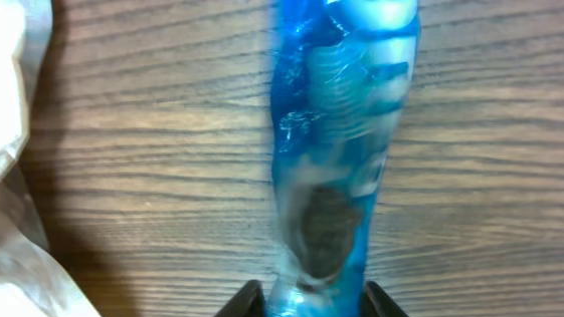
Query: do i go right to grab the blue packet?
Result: Yes.
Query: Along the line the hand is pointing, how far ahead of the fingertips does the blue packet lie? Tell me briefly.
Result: Roughly 2.6 in.
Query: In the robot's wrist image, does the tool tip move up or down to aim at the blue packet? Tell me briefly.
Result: Up, in its own frame.
